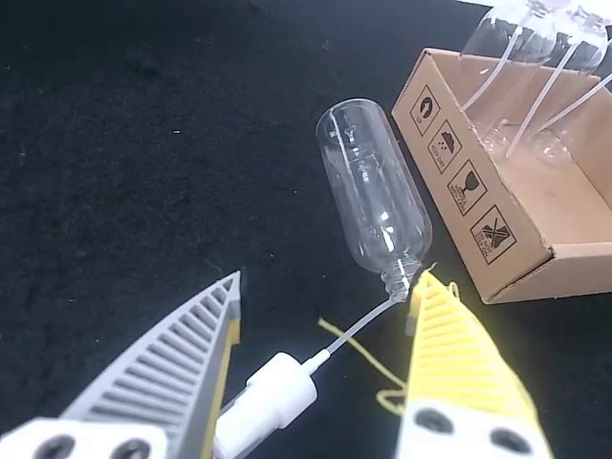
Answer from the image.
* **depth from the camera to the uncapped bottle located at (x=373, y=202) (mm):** 216
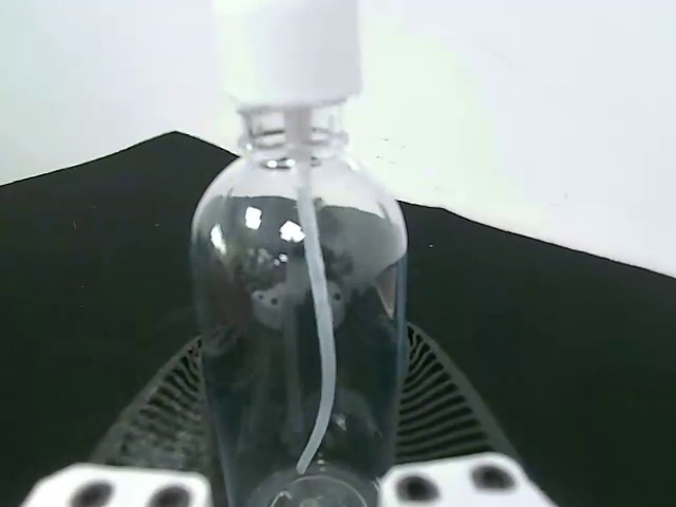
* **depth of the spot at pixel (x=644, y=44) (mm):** 238
